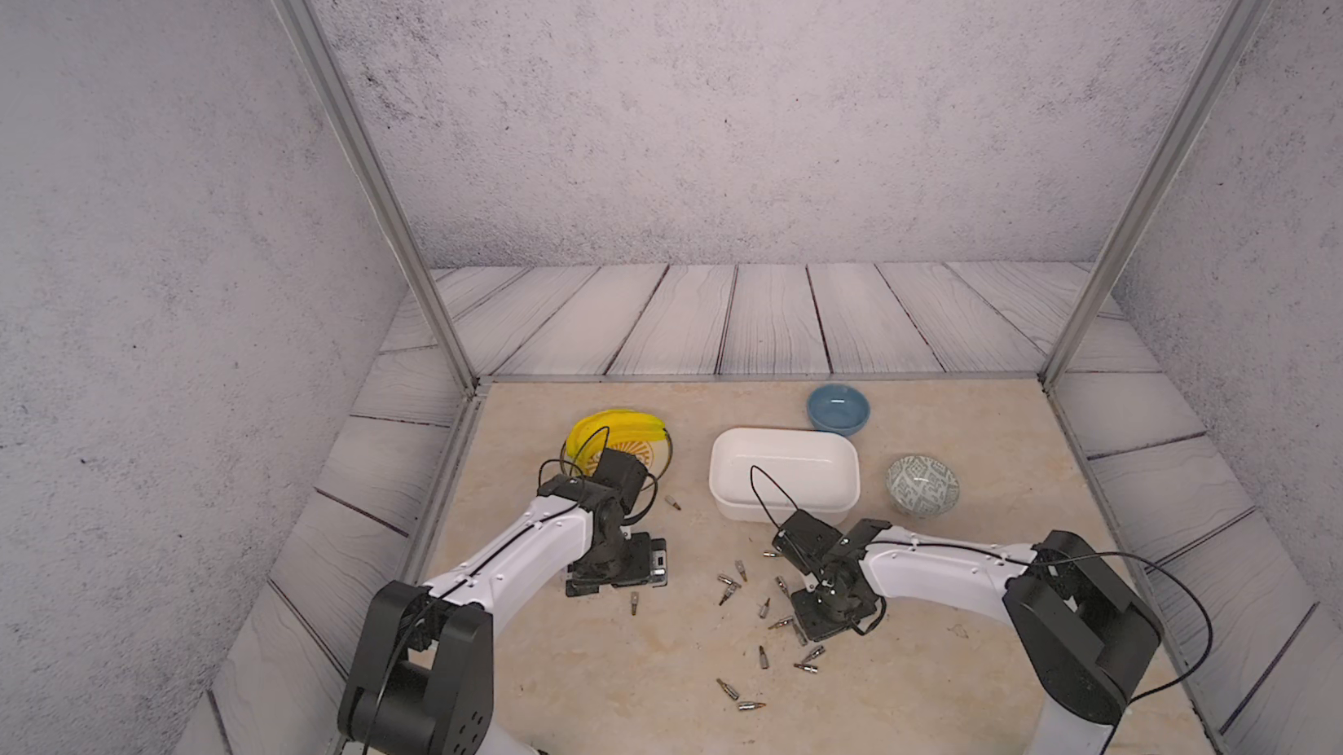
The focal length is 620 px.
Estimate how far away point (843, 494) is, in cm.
104.7
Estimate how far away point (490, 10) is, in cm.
78.9
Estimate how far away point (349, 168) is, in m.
0.906
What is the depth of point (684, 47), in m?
0.826
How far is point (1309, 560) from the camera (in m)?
0.723
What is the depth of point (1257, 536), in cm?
79.2
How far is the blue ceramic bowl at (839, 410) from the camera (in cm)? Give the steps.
Endpoints: (808, 410), (870, 410)
Actual size ≈ 11.6 cm
Apparent size = 870 - 808 = 62 px
Distance from the camera = focal length × actual size / apparent size = 620 × 11.6 / 62 = 116.0 cm
